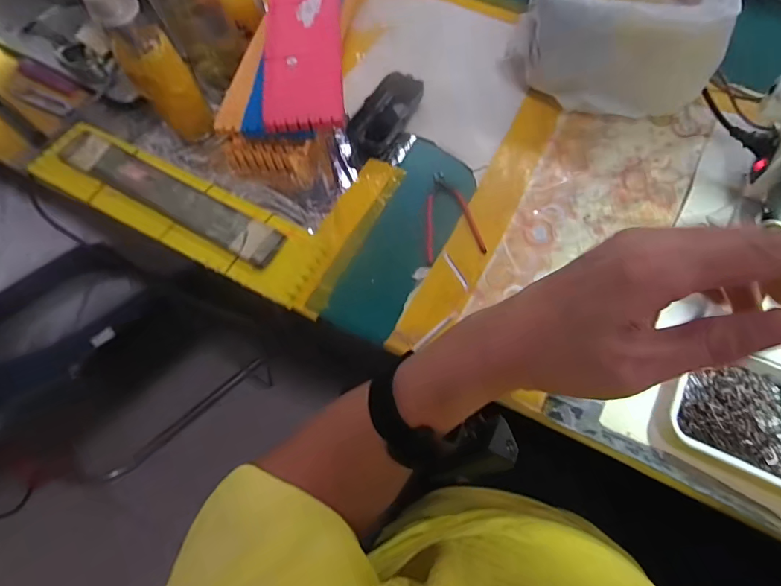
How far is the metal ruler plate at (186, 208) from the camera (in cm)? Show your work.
Edges: (68, 143), (276, 254)
Actual size ≈ 25.4 cm
Apparent size = √((276 − 68)² + (254 − 143)²) = 236 px
Focal length ≈ 450 px
Distance from the camera = focal length × actual size ÷ apparent size = 450 × 25.4 ÷ 236 = 48.4 cm
